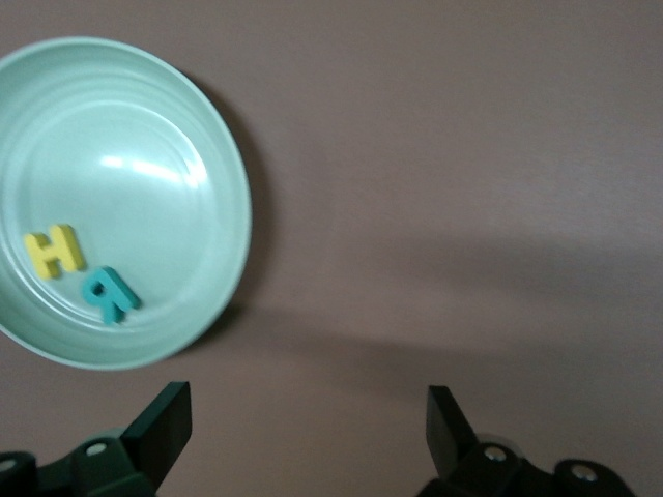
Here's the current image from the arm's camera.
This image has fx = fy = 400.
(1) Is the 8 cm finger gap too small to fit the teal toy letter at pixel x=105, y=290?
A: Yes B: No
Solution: B
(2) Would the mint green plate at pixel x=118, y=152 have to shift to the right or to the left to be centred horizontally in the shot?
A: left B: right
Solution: B
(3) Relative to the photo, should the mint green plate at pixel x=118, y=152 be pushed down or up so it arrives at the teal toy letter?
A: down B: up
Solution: A
